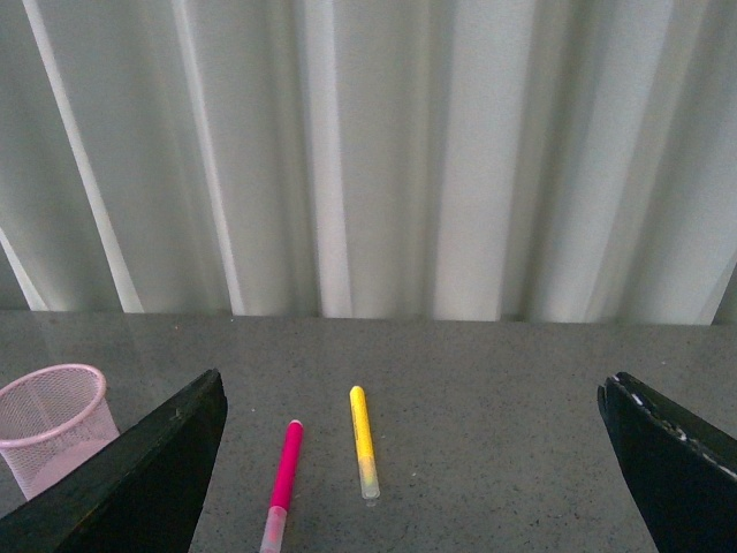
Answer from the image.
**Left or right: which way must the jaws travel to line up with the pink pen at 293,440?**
left

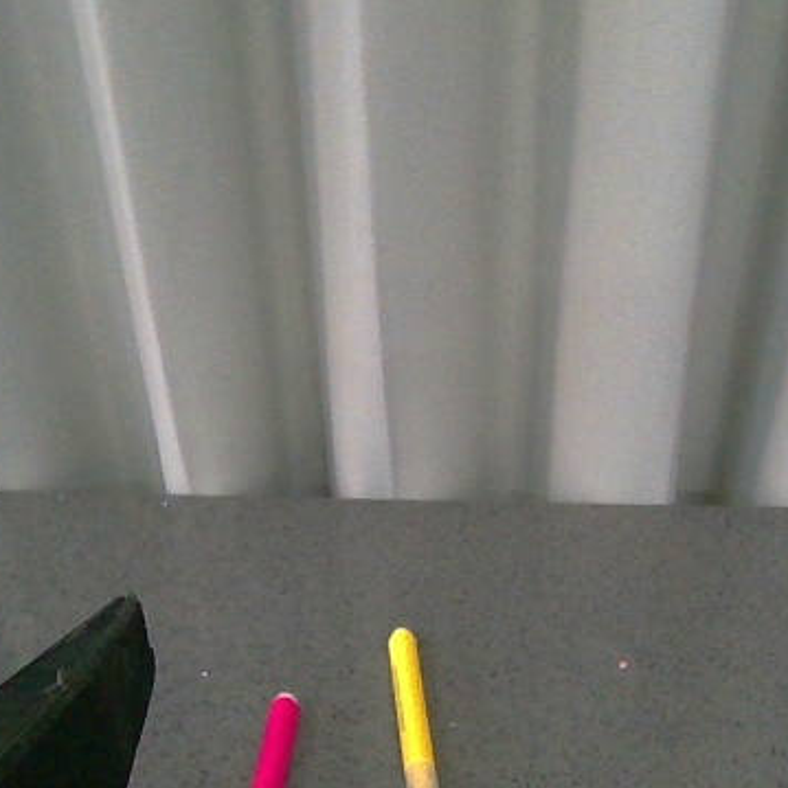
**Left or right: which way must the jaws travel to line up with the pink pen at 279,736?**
left

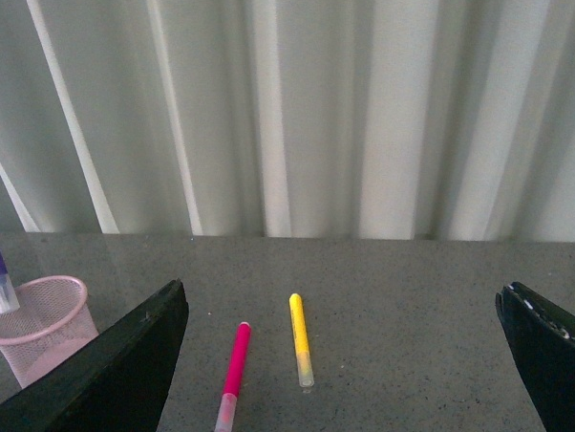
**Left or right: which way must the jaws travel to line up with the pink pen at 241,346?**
left

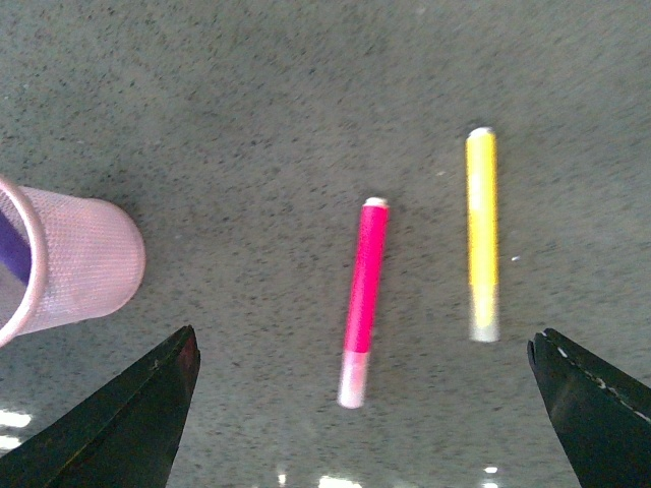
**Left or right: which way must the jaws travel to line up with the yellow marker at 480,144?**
right

